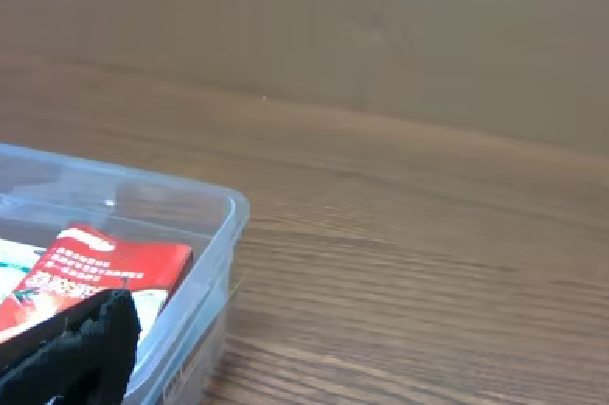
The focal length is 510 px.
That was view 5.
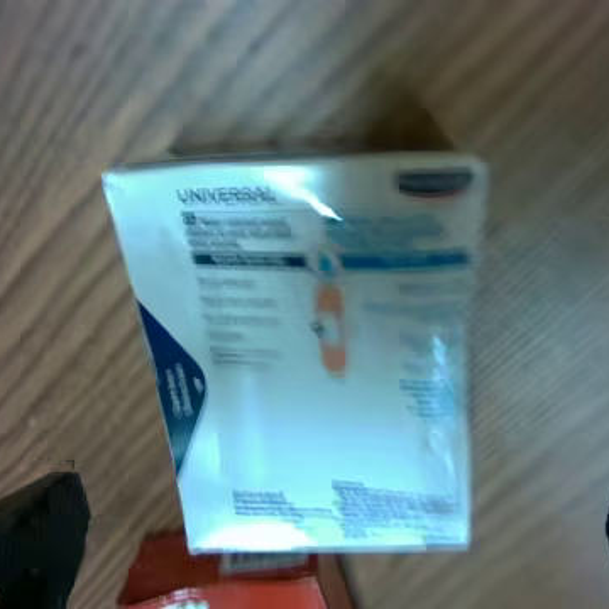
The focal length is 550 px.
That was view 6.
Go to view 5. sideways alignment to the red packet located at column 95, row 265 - 141 mm left.
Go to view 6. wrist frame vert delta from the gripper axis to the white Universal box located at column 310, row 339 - 10 mm up.
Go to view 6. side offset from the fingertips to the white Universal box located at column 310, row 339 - 7 mm left.
